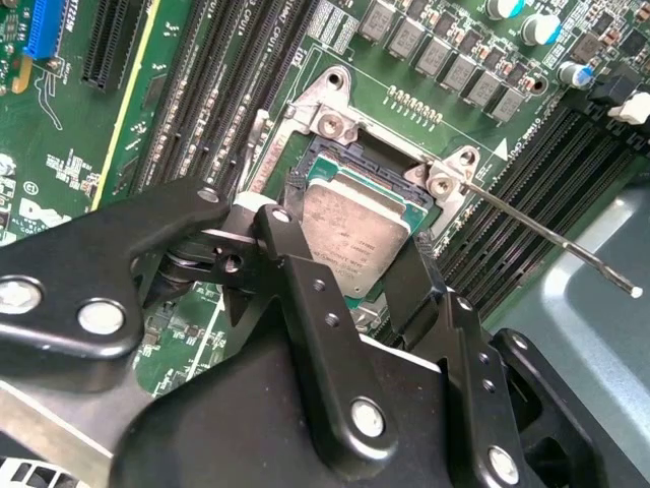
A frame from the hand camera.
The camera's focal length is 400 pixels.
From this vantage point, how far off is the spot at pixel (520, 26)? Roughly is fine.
13 centimetres
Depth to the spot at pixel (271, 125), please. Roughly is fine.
14 centimetres
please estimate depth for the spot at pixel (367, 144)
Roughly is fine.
14 centimetres
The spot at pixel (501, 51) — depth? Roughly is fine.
13 centimetres
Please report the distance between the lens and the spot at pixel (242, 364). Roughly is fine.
7 centimetres
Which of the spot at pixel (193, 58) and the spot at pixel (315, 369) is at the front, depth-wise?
the spot at pixel (315, 369)
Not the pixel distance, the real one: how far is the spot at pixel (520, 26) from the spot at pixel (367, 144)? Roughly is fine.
6 centimetres
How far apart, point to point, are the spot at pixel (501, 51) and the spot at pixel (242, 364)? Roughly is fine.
13 centimetres
